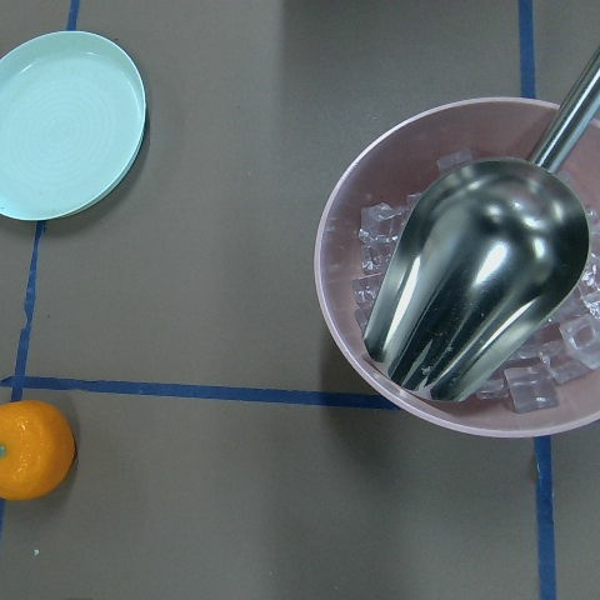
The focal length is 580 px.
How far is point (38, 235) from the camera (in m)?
0.52
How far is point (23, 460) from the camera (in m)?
0.42
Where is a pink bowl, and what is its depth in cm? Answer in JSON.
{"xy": [396, 168], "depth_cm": 39.0}
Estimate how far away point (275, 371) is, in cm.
44.2
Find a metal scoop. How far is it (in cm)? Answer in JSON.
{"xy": [493, 249], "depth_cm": 33.9}
